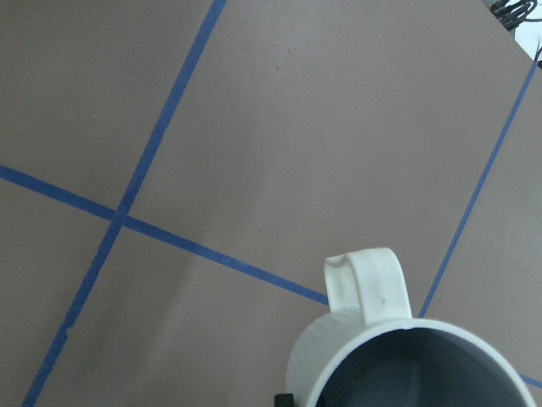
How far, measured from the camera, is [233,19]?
0.352 metres

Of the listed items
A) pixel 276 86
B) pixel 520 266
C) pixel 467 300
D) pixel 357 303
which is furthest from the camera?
pixel 520 266

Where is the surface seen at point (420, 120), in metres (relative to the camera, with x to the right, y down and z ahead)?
(0.175, -0.100, 0.462)

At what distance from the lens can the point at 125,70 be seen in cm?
32.2

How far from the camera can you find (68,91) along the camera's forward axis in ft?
1.007

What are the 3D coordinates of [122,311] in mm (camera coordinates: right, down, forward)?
(-132, 94, 349)

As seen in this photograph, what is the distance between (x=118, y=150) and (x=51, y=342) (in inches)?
6.70

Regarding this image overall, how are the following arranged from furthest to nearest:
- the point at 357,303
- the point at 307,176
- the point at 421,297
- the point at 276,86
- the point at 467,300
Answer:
the point at 467,300, the point at 421,297, the point at 307,176, the point at 276,86, the point at 357,303

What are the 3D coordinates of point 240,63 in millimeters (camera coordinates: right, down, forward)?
(-29, -131, 361)

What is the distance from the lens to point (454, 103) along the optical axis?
0.481 metres

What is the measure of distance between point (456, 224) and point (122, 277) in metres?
0.411

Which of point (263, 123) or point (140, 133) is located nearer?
point (140, 133)

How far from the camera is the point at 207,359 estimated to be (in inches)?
15.42

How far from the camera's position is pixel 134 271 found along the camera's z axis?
1.144 ft

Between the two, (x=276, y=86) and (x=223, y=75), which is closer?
(x=223, y=75)

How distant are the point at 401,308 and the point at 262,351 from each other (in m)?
0.294

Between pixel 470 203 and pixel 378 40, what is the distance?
249 mm

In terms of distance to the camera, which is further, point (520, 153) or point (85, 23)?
point (520, 153)

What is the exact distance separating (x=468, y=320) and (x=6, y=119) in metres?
0.589

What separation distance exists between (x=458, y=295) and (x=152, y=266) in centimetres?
41.1

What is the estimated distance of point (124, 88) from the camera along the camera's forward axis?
0.324 m

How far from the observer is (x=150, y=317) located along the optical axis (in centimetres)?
36.1

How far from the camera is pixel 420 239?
1.611ft
